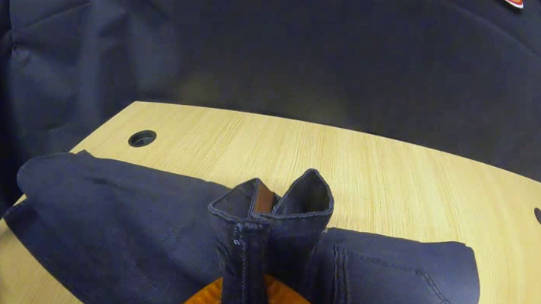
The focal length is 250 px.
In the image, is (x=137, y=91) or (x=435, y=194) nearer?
(x=435, y=194)

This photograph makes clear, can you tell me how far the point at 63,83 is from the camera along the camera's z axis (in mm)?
308

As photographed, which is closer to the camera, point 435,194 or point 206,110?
point 435,194

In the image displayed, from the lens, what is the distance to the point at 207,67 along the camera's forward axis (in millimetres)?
392

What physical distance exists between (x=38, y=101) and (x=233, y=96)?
401 mm

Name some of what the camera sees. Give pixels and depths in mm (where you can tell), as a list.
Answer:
- back pocket [391,295]: 154 mm
- counter [398,173]: 345 mm
- jeans [115,227]

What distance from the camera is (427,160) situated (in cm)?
37.9

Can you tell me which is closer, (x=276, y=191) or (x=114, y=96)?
(x=276, y=191)

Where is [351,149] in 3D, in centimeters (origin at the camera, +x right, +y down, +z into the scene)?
(13.2, -0.6, 38.6)

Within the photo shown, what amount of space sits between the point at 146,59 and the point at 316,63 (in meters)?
0.299

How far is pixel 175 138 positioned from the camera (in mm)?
375

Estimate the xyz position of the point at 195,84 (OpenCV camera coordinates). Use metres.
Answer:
(-0.134, -0.143, 0.422)

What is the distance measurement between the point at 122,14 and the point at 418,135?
60.3cm

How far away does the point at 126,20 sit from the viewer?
1.052ft

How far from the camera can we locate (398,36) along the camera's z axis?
0.295 m

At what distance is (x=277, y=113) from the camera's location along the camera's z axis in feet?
1.467

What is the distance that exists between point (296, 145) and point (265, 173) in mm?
86

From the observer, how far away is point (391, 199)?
299 mm
